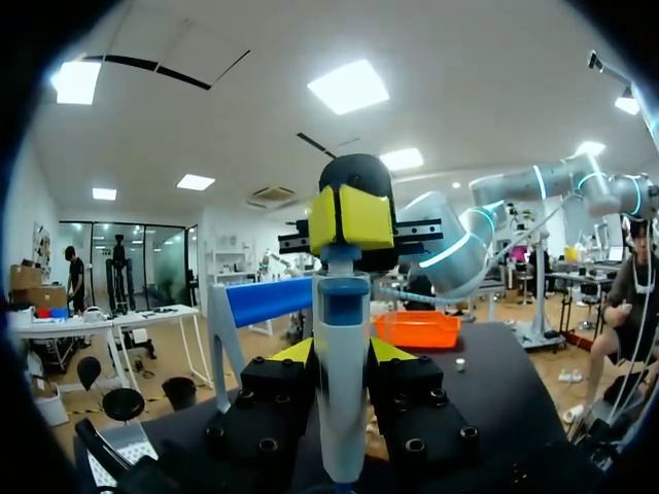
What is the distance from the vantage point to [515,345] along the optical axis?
19.05 inches

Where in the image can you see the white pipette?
(341, 411)

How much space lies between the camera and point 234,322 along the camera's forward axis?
29.0cm

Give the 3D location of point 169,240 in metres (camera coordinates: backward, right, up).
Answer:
(-4.423, -4.478, 0.464)

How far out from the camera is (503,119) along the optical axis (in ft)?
5.726

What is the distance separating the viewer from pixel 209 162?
2551 millimetres

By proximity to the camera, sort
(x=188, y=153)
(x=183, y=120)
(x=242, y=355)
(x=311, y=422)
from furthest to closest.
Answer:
1. (x=188, y=153)
2. (x=183, y=120)
3. (x=311, y=422)
4. (x=242, y=355)

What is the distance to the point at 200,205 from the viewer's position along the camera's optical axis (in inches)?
164.95

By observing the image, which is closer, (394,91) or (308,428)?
(308,428)

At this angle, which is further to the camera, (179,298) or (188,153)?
(179,298)

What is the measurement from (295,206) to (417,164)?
2.995 metres

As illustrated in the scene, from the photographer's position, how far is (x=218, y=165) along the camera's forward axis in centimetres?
271.3

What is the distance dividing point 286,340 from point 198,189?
3165mm

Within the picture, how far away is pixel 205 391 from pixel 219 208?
165.07 inches

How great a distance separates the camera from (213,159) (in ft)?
8.236

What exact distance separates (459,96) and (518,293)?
407.4 cm

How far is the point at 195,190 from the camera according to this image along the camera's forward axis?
3393 millimetres

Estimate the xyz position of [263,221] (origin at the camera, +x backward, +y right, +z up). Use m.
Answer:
(-5.522, -2.064, 0.964)
